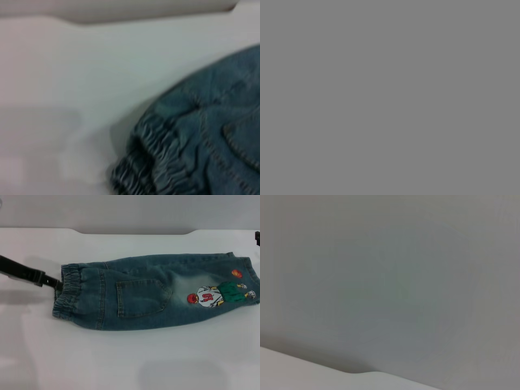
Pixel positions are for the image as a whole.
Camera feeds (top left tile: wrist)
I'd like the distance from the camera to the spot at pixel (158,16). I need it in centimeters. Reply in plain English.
Depth: 43.6 cm.
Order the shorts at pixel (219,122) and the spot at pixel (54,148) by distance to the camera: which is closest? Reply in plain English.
That's the spot at pixel (54,148).
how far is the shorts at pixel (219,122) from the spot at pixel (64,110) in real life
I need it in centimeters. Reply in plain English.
They're about 20.2 cm apart.
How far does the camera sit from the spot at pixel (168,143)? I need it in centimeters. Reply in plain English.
28.4 cm from the camera.
